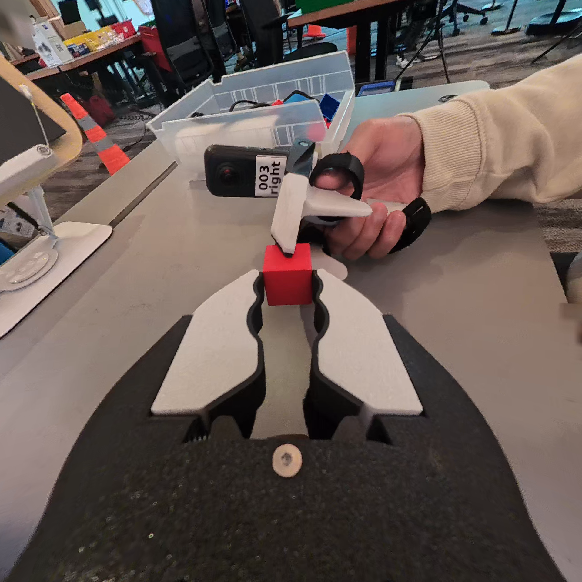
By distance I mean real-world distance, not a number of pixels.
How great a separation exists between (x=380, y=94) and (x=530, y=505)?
665mm

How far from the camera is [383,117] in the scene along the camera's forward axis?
0.459m

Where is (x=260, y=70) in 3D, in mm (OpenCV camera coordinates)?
(-57, -410, 455)

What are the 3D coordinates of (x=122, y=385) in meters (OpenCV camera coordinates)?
(-0.047, 0.026, 0.068)

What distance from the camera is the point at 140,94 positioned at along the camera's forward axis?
4213 millimetres

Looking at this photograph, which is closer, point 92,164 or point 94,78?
point 92,164

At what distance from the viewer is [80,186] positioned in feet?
7.936

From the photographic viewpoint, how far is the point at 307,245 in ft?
0.459

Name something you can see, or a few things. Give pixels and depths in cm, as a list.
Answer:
- grey bench (441, 315): 20.9 cm

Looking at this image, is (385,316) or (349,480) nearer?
(349,480)

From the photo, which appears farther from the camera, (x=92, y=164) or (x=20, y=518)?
(x=92, y=164)

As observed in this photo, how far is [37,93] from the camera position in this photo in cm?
31.2

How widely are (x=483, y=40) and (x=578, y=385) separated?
3981mm

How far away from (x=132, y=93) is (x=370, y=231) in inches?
234.22

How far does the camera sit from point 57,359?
0.267 meters

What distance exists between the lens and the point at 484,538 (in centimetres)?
4.0

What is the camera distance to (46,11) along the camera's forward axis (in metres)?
3.670

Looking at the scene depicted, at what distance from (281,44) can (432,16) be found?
90.7cm
